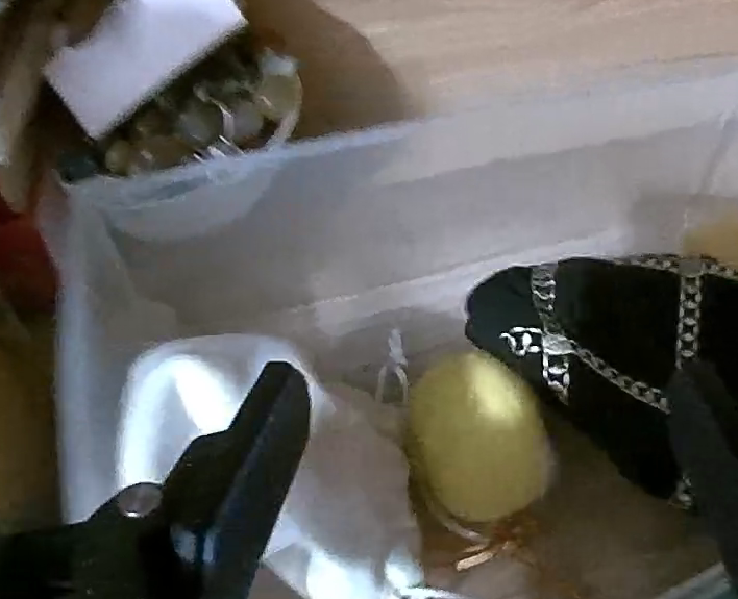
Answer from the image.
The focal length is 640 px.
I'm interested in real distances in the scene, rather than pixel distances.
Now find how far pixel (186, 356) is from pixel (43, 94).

Roughly 13.4 centimeters in a straight line.

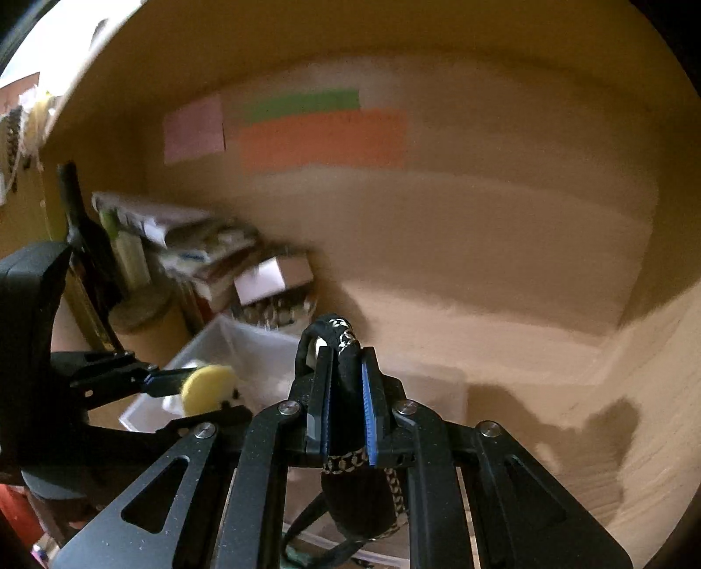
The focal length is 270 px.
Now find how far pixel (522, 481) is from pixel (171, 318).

Roughly 29.9 centimeters in a straight line.

